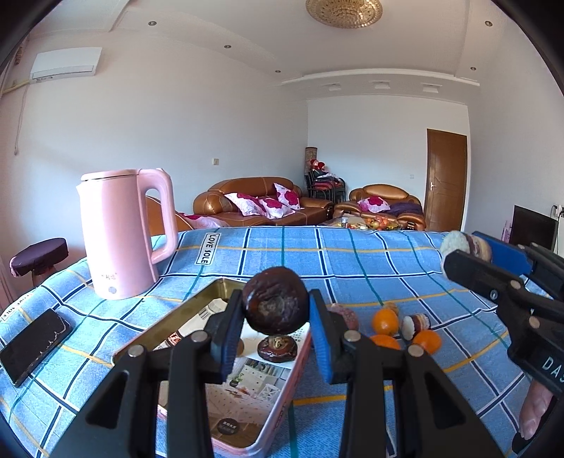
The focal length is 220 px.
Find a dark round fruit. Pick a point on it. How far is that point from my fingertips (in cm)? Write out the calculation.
Where the fingertips would meet: pixel (275, 297), depth ≈ 13.1 cm
Dark round fruit: pixel (275, 305), depth ≈ 10.4 cm
Forward = object depth - fingertip depth = 10.4 - 13.1 = -2.7 cm
Right of the fingertips ≈ 0.0 cm
Down from the fingertips ≈ -0.3 cm
Distance = sqrt(forward^2 + right^2 + down^2) = sqrt((-2.7)^2 + 0.0^2 + (-0.3)^2) = 2.7 cm
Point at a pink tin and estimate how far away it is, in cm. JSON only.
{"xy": [282, 398], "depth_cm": 12.4}
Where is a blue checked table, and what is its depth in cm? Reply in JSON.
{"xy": [353, 261], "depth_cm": 41.2}
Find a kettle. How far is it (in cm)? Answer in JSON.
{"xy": [120, 233], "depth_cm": 28.3}
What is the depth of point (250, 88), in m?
2.814
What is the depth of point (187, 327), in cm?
23.7
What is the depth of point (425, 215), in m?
3.411
